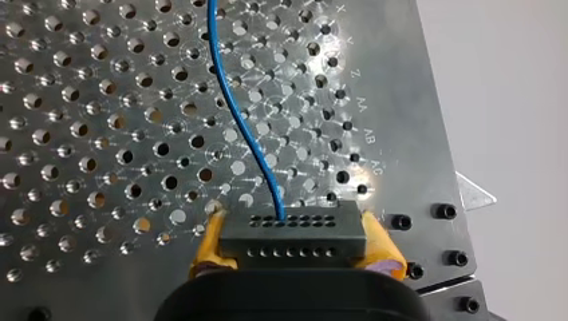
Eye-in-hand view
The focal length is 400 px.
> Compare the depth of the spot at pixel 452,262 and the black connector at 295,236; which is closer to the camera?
The black connector at 295,236
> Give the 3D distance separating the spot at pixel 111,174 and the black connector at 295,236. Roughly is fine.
15cm
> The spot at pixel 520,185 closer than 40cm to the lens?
Yep
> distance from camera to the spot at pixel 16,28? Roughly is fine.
22cm
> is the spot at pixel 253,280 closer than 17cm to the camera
Yep
